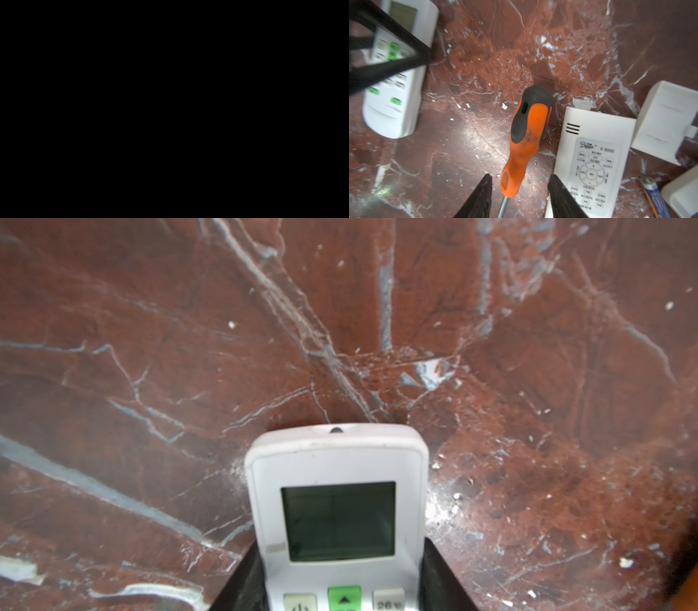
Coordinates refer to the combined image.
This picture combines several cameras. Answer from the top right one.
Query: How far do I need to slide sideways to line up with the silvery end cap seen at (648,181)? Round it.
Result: right 12 centimetres
